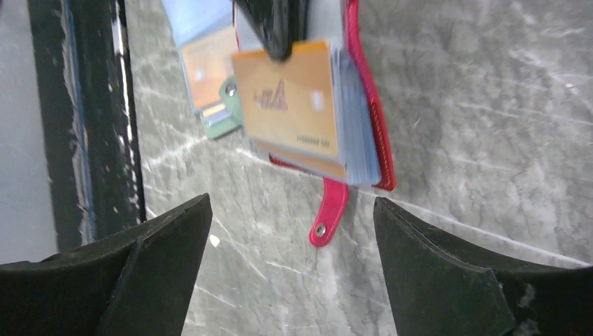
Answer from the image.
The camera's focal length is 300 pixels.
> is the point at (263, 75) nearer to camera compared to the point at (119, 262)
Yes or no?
No
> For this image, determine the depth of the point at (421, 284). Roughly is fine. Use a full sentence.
The point at (421, 284) has a depth from the camera of 90 millimetres.
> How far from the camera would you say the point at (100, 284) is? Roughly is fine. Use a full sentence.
The camera sees the point at (100, 284) at a depth of 70 millimetres.
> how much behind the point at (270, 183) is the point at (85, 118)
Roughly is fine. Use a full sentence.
The front-to-back separation from the point at (270, 183) back to the point at (85, 118) is 60 millimetres.
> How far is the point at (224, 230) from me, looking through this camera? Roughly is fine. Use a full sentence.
The camera is separated from the point at (224, 230) by 257 millimetres.
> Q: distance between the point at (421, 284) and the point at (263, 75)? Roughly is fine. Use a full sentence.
A string stretched from the point at (421, 284) to the point at (263, 75) would measure 128 millimetres.
